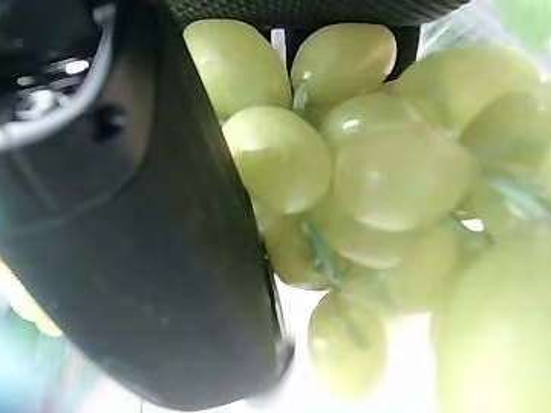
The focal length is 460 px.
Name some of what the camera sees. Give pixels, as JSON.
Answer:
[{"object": "grapes", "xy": [501, 240]}]

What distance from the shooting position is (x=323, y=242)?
97 mm

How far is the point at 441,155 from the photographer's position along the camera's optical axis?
86 millimetres

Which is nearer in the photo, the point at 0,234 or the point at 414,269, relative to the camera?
the point at 0,234

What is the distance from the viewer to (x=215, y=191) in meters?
0.07

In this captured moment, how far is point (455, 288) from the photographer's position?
96 mm

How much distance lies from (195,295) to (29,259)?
0.03 m

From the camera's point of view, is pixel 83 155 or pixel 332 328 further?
pixel 332 328

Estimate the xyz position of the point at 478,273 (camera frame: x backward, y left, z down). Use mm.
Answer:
(-92, -39, 12)

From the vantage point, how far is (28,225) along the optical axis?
60mm

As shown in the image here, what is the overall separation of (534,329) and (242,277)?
1.99 inches

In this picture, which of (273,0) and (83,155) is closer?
(83,155)

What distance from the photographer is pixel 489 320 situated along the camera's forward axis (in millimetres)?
87

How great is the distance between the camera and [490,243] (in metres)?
0.09

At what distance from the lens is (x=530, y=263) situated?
0.282ft

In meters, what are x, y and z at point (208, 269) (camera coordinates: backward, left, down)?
(-0.078, 0.011, 0.010)

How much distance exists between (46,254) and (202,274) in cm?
2.4
